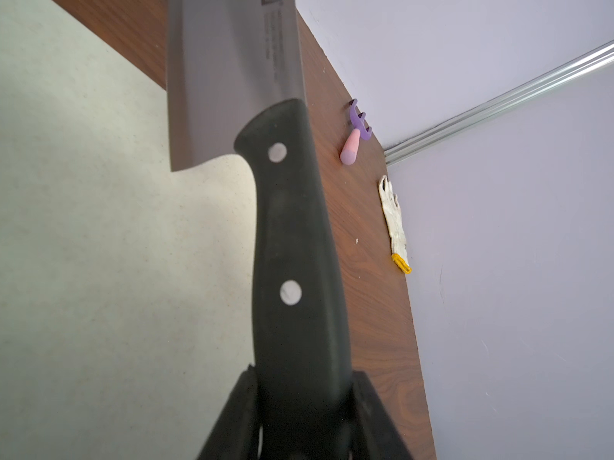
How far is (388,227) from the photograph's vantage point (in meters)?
0.571

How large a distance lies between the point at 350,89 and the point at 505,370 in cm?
63.4

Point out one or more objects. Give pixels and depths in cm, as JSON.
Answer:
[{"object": "knife", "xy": [294, 258], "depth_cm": 7.6}]

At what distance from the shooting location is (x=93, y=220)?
4.94 inches

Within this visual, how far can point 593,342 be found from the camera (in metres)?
0.472

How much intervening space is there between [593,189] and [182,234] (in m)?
0.744

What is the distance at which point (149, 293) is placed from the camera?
0.457ft

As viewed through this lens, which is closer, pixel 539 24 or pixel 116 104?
pixel 116 104

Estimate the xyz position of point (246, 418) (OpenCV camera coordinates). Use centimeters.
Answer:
(-1.5, 4.4, 6.3)

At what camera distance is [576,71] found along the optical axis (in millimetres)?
600

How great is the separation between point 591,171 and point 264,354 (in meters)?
0.762

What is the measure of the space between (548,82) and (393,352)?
676 millimetres

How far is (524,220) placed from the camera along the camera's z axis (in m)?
0.581

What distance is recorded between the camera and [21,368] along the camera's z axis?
0.304ft

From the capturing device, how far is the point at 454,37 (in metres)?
0.552

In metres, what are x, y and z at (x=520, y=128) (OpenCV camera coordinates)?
(0.503, -0.223, 0.643)

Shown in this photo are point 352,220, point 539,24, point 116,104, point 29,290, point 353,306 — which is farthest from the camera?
point 539,24

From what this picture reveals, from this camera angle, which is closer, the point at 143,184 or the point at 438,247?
the point at 143,184
